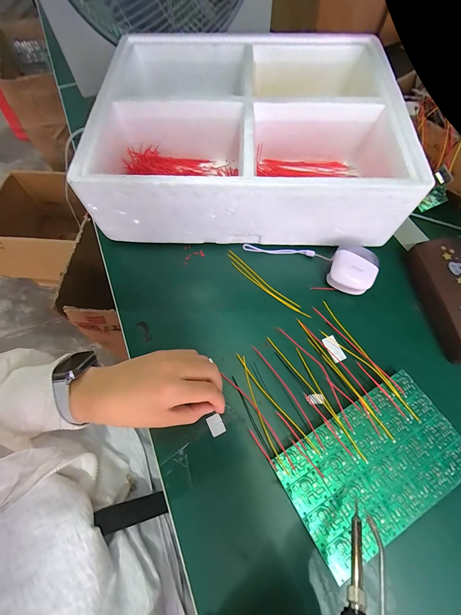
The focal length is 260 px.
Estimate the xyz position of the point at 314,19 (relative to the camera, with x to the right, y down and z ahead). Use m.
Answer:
(0.168, -0.577, 0.526)

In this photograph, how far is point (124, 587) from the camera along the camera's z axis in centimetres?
25.8

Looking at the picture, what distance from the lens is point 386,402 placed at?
0.901 feet

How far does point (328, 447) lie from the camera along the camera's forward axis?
259 mm

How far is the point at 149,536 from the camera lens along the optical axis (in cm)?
30.6

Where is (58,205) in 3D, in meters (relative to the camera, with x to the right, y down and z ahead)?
(-0.805, -0.477, 1.230)

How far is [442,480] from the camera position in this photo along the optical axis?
0.24 m

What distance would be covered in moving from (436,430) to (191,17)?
667mm

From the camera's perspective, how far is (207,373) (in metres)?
0.26

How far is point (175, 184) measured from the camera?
0.27m

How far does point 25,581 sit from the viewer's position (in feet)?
0.68

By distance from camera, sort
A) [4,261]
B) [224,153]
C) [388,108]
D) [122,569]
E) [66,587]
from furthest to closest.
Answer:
[4,261] → [224,153] → [388,108] → [122,569] → [66,587]

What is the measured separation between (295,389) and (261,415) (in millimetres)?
49

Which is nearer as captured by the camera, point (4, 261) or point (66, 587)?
point (66, 587)

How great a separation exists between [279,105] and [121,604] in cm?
57.0

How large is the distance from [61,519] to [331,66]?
67.9cm

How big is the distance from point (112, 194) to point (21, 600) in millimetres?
359

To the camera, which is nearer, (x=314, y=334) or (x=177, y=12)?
(x=314, y=334)

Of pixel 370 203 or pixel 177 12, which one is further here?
pixel 177 12

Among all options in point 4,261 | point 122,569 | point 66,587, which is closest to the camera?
point 66,587

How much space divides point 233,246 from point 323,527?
32.5cm

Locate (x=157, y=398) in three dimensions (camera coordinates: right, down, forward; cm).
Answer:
(-6.3, 7.9, 22.8)

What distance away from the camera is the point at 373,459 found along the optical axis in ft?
0.83
